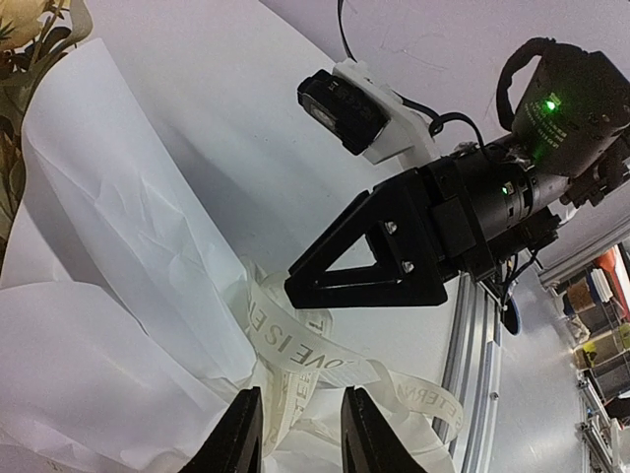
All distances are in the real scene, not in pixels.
point (157, 371)–point (284, 189) distance: 8.5 inches
depth to point (404, 327): 12.7 inches
measured depth of point (284, 189): 12.9 inches
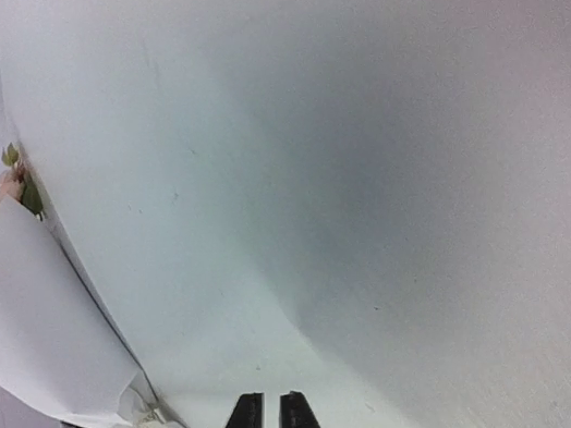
point (546, 408)–point (14, 265) distance: 15.4 inches
depth to point (546, 408): 2.5 inches
measured depth of point (158, 277): 7.3 inches
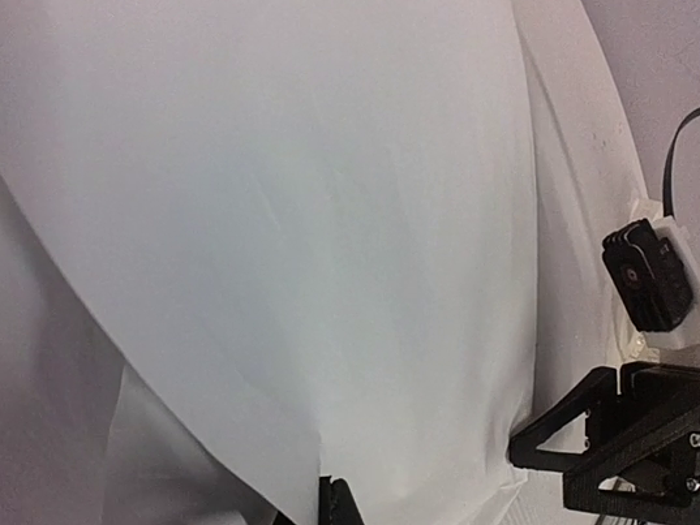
point (516, 280)–point (417, 162) distance: 3.5 inches
depth to point (80, 117): 4.1 inches
measured depth of point (297, 240): 5.8 inches
